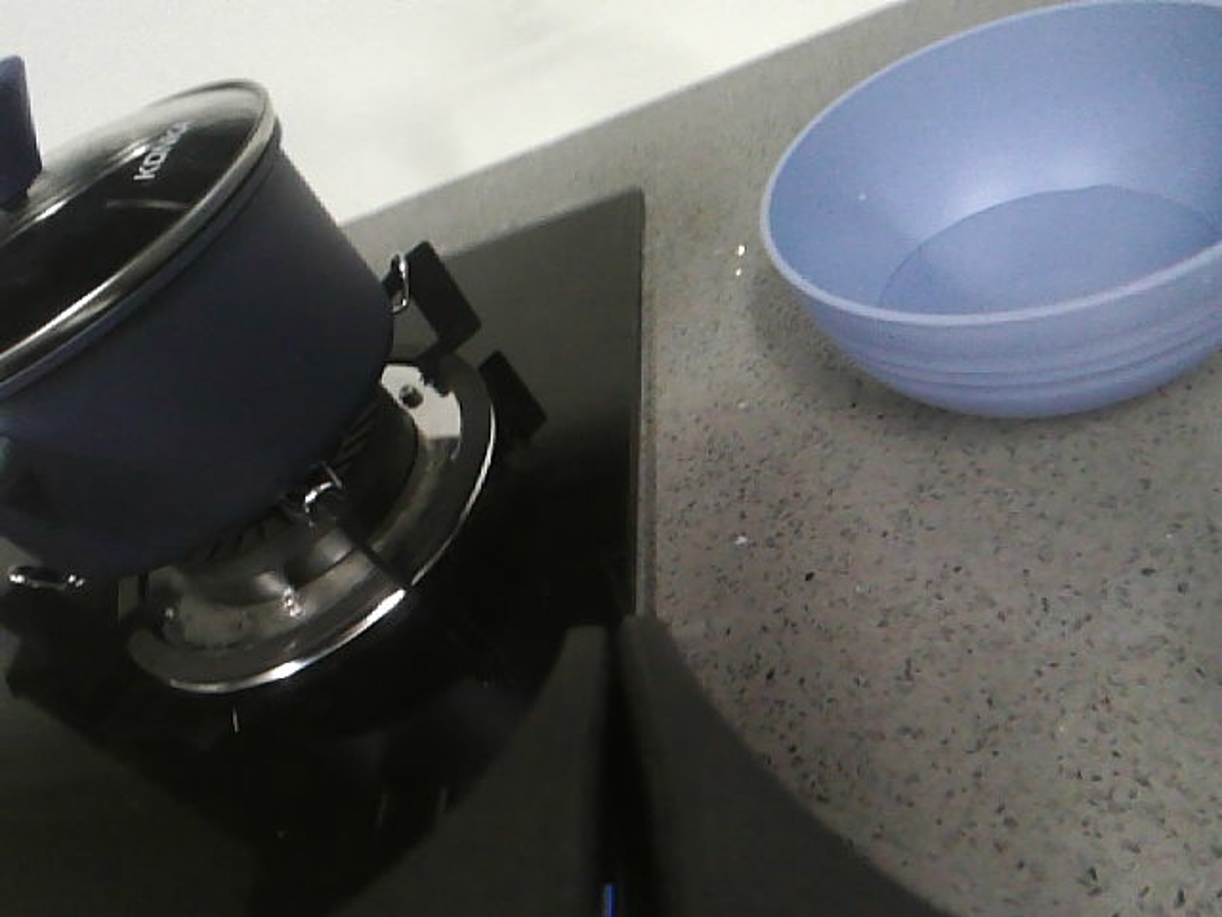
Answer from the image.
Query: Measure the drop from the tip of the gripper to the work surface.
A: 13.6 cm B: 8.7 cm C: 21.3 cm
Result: A
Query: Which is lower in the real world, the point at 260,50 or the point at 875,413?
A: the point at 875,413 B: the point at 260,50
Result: A
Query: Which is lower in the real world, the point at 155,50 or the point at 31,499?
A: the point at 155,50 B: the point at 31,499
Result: B
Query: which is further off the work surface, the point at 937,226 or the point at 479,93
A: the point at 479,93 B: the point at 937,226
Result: A
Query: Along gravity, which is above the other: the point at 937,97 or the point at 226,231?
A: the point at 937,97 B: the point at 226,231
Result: B
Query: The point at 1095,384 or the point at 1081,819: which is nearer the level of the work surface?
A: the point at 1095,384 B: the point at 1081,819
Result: B
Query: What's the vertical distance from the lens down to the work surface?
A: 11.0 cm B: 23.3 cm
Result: B
